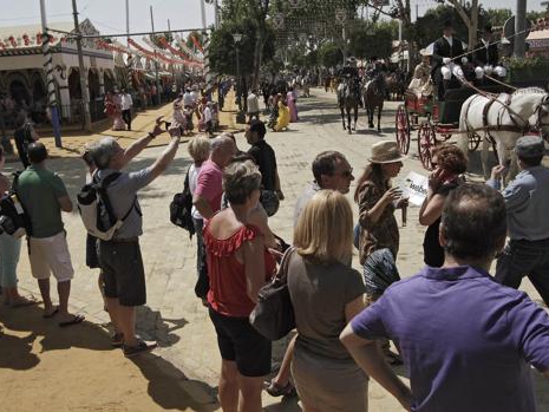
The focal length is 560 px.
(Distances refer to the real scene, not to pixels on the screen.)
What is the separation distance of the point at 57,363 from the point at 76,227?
4942 millimetres

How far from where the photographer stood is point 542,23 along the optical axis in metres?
33.7

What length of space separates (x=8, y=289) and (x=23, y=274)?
129cm

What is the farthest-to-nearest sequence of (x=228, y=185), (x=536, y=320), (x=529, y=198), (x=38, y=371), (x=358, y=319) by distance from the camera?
(x=38, y=371), (x=529, y=198), (x=228, y=185), (x=358, y=319), (x=536, y=320)

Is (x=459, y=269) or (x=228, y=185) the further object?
(x=228, y=185)

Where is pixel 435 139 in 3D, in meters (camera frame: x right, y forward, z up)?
(3.23, 11.42, 1.33)

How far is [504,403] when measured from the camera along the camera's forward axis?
5.62 feet

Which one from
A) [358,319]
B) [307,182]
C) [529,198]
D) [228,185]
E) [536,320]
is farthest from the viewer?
[307,182]

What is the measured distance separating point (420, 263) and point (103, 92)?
2656 cm

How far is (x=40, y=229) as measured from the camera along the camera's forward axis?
5175 millimetres

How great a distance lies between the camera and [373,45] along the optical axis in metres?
49.8

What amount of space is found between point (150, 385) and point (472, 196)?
131 inches

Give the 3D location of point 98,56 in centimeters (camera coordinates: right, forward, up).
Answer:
(-902, 2876, 769)

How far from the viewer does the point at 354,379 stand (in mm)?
2683

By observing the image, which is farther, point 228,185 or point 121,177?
point 121,177

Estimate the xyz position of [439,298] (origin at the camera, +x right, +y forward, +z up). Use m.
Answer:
(0.51, 1.77, -0.29)

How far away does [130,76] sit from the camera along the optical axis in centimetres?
3850

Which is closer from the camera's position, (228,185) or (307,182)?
(228,185)

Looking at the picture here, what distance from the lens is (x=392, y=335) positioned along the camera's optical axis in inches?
74.4

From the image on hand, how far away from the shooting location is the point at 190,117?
22571 mm

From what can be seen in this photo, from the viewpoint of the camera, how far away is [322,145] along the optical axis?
55.5 ft

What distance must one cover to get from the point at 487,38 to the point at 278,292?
1005 cm

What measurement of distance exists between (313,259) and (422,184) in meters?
1.64
